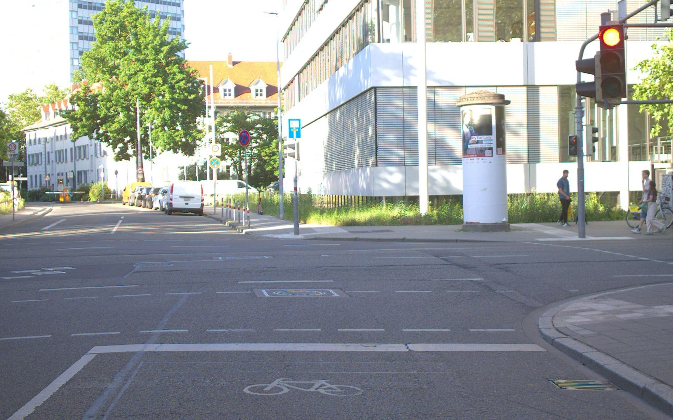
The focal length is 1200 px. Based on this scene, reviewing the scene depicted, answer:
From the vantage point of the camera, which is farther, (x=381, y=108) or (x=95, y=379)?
(x=381, y=108)

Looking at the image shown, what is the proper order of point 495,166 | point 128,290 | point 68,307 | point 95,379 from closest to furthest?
point 95,379
point 68,307
point 128,290
point 495,166

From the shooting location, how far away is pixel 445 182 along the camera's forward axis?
155 feet

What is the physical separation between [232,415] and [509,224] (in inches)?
1129

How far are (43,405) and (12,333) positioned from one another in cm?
475

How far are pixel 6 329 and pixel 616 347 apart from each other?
6825mm

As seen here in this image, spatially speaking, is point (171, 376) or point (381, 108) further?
point (381, 108)

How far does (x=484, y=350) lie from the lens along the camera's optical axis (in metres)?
11.4

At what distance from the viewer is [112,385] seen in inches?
369

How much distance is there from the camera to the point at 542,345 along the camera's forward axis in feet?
39.0

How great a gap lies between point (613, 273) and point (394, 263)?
15.0ft

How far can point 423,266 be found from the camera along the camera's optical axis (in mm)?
21790

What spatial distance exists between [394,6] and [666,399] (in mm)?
44160

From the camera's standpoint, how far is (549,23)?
157 feet

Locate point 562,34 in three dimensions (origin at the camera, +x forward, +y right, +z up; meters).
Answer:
(47.78, 9.07, 6.79)

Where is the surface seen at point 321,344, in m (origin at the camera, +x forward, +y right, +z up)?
(11.79, -0.13, -1.36)

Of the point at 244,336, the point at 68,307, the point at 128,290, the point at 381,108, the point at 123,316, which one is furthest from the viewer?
the point at 381,108

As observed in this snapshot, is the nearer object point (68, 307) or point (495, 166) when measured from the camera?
point (68, 307)

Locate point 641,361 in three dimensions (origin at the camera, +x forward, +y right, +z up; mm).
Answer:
(10369, 2653, -1338)

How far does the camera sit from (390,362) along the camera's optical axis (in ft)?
35.1

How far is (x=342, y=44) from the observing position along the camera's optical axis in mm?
61747

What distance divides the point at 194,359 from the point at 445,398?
2828mm

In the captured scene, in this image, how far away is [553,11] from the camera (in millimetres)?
47808
